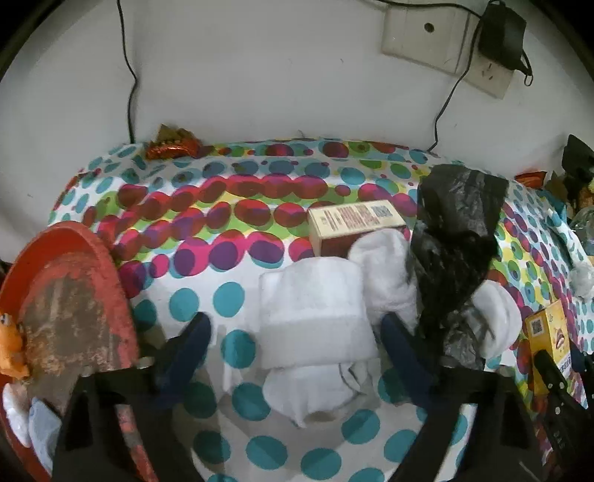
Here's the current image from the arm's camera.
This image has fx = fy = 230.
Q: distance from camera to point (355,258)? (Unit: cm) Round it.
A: 12 cm.
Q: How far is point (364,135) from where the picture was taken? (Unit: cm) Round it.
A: 23 cm.
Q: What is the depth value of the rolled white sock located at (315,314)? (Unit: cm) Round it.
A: 9 cm.
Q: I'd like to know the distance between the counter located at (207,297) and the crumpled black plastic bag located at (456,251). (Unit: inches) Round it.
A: 6 in.
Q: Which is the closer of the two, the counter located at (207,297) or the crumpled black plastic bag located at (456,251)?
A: The crumpled black plastic bag.
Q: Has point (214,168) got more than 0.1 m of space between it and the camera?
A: Yes.
